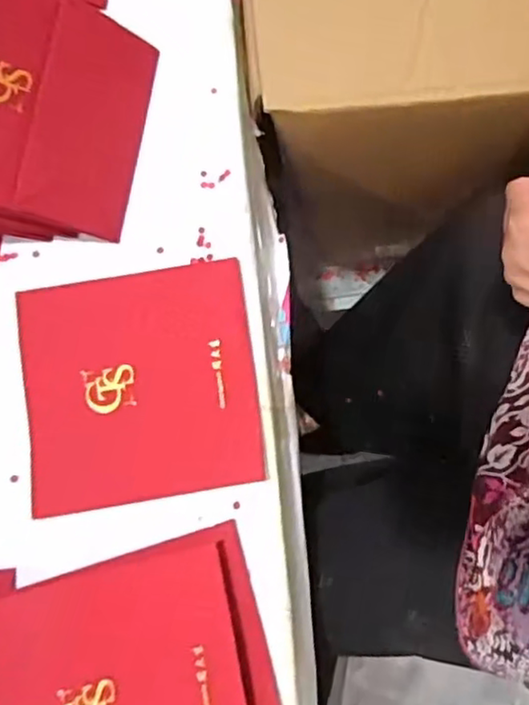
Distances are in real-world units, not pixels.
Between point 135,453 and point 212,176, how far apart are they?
0.18 meters

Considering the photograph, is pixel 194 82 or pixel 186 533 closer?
pixel 186 533

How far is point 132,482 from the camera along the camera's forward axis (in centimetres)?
41.1

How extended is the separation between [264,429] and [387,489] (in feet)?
0.61

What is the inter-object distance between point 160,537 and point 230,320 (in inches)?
5.31

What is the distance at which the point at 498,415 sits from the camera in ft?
1.37

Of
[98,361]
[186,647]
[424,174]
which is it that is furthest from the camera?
[424,174]

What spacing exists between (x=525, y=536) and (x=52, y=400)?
331mm

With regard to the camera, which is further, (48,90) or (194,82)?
(194,82)

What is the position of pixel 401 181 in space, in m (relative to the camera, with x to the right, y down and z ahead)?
(0.123, -0.154, 0.549)

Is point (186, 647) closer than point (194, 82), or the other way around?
point (186, 647)

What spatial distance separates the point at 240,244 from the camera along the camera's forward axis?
1.407ft

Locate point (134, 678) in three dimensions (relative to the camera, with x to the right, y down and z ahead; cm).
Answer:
(-6.6, 17.8, 38.9)

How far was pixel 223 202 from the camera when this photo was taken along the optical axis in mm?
431

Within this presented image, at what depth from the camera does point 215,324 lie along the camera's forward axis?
41.1 cm

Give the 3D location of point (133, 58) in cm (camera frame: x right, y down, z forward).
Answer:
(-8.4, -19.8, 43.7)

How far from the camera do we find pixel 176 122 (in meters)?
0.45

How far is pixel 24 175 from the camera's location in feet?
1.31

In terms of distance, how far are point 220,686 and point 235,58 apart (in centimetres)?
39.4

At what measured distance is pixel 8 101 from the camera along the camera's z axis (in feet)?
1.30

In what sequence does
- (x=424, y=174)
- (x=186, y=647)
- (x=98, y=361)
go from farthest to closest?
(x=424, y=174), (x=98, y=361), (x=186, y=647)

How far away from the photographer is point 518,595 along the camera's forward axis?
44.2 centimetres

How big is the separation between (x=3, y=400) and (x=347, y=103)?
0.29 m
